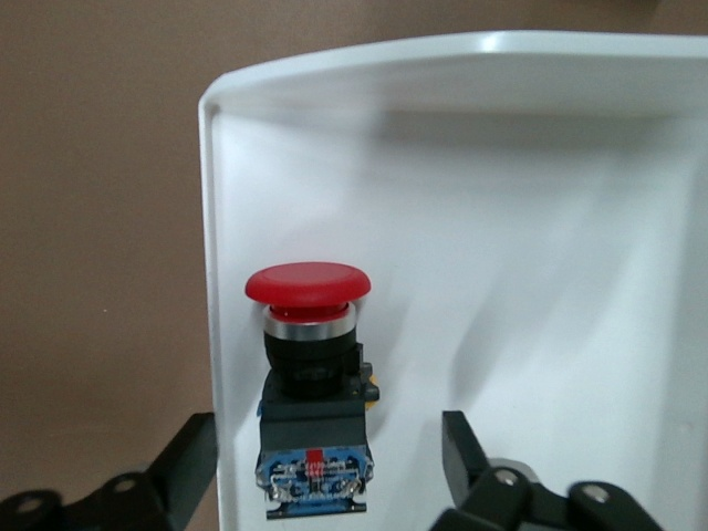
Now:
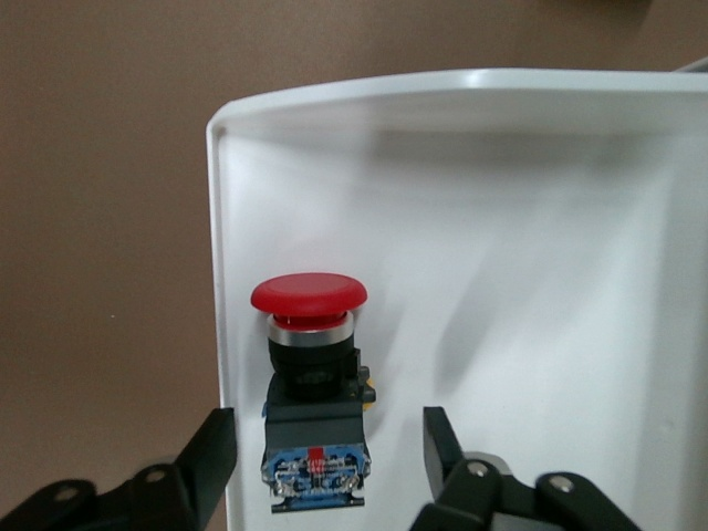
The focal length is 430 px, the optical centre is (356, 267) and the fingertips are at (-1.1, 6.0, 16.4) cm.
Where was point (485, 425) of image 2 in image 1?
[500, 430]
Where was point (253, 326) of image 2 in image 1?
[246, 319]
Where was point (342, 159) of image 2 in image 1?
[347, 141]
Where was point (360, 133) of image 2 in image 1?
[366, 111]
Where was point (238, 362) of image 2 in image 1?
[232, 357]
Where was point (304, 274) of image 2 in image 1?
[303, 263]
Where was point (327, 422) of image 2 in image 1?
[326, 421]
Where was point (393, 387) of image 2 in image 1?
[397, 386]
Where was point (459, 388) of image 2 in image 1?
[473, 392]
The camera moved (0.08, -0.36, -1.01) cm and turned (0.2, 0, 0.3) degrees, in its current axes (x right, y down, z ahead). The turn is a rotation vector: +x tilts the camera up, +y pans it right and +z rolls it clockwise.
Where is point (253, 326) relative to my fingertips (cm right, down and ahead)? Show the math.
Same point in image 1: (246, 319)
Lens distortion: small
With the camera's turn undone = (246, 319) rotated by (-0.2, 0, -0.3) degrees = (246, 321)
Parallax in x = 246 - 253 = -7 px, too small to triangulate
Depth by eye ≈ 16.4 cm
Right of the camera = (x - centre x) * depth / focal length = (253 - 356) * 16.4 / 430 = -3.9 cm
Down from the camera = (y - centre y) * depth / focal length = (326 - 267) * 16.4 / 430 = 2.3 cm
Offset = (right, down, depth) - fingertips = (-3.9, 2.3, 16.4) - (-1.1, 6.0, 16.4) = (-2.8, -3.7, 0.0) cm
If I closed now, would that point be between the fingertips? no
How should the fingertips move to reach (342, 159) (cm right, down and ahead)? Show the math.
Same point in image 1: (347, 141)
Lens distortion: small, but the parallax is too slight for a reliable depth
Depth by eye ≈ 15.8 cm
Right of the camera = (x - centre x) * depth / focal length = (342 - 356) * 15.8 / 430 = -0.5 cm
Down from the camera = (y - centre y) * depth / focal length = (159 - 267) * 15.8 / 430 = -4.0 cm
Offset = (right, down, depth) - fingertips = (-0.5, -4.0, 15.8) - (-1.1, 6.0, 16.4) = (0.6, -10.0, -0.6) cm
If I closed now, would that point be between the fingertips? no
